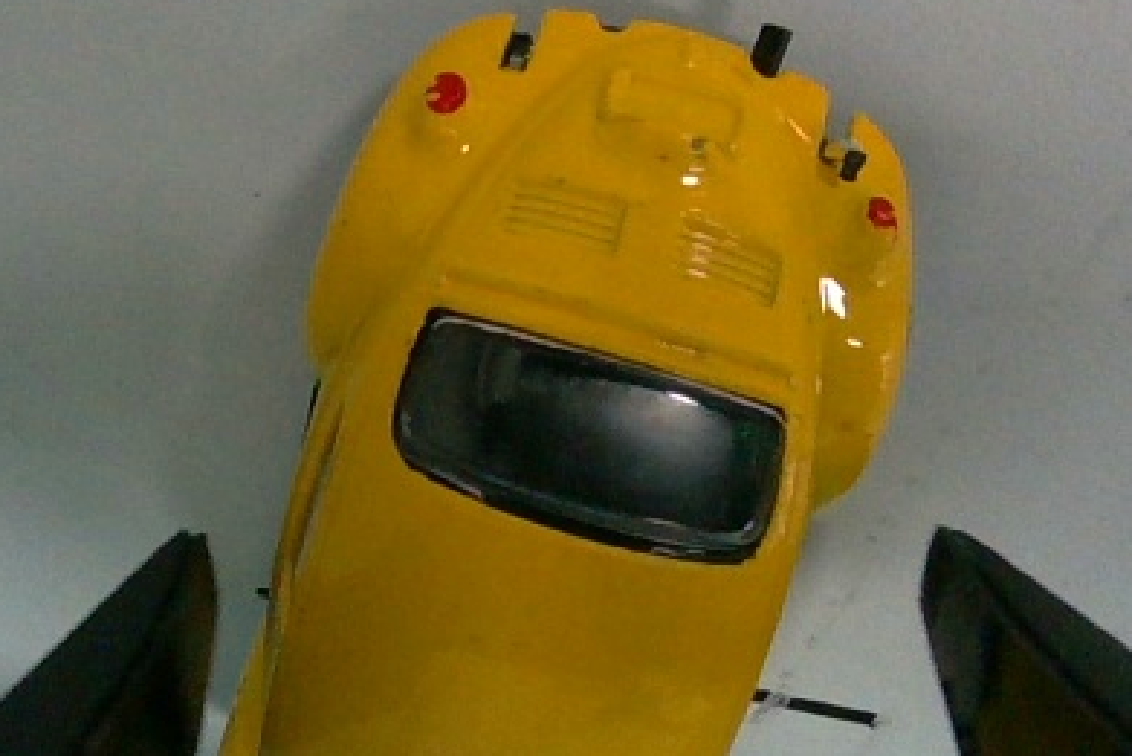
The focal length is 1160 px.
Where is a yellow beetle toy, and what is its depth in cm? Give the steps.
Position in the image: (577, 514)
Edges: (311, 424), (805, 521)
Size in pixels = √((805 - 311)² + (521 - 424)²) = 503 px
Physical size ≈ 3.7 cm
Distance = focal length × physical size / size in pixels = 1160 × 3.7 / 503 = 8.5 cm
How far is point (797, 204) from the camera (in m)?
0.084
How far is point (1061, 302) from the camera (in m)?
0.104
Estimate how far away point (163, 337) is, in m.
0.121
